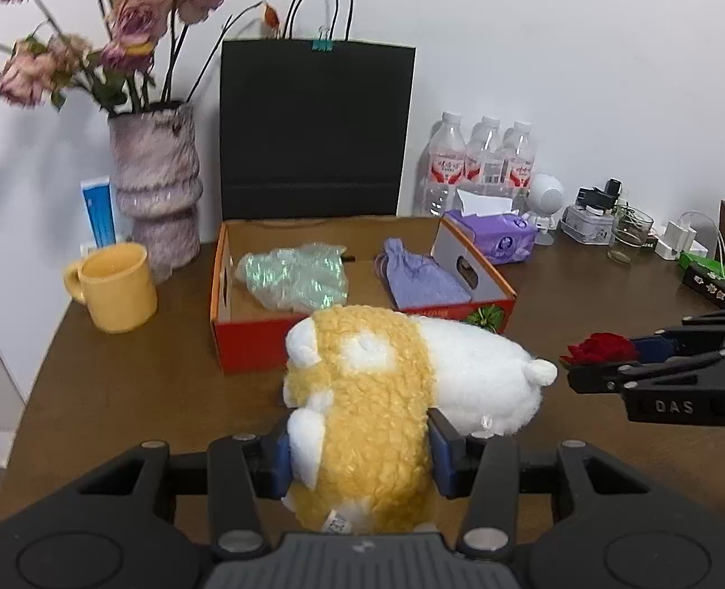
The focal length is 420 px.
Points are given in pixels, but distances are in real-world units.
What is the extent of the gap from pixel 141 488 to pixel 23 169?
75.3 centimetres

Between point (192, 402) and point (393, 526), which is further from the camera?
point (192, 402)

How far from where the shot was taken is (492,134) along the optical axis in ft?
2.25

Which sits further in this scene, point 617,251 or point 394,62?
point 617,251

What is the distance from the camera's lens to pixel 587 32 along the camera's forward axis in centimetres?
62.3

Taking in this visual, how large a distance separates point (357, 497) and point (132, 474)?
0.06 metres

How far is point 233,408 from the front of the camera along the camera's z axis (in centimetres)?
38.4

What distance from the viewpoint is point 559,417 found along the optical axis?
1.310 ft

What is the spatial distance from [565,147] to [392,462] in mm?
846

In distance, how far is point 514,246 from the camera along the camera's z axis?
0.67 m

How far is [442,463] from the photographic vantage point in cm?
10.6

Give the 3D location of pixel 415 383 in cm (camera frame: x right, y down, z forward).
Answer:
(1.8, 3.0, 14.2)

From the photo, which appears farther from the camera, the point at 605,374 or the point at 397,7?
the point at 397,7

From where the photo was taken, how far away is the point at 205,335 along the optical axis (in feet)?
1.55

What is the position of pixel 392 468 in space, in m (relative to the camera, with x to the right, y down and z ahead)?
(0.009, 0.050, 0.114)

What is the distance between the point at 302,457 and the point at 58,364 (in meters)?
0.45

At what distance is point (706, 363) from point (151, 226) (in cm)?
63.2

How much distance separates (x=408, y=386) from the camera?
139 mm

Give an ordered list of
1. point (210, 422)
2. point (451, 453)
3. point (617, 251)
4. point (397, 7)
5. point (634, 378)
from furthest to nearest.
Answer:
1. point (617, 251)
2. point (397, 7)
3. point (210, 422)
4. point (634, 378)
5. point (451, 453)

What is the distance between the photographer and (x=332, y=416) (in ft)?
0.41

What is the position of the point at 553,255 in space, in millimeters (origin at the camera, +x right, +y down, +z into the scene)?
(362, -78, 741)

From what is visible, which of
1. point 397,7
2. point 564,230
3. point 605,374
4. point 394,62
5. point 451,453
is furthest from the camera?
point 564,230

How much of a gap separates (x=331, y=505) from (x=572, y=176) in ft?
2.93
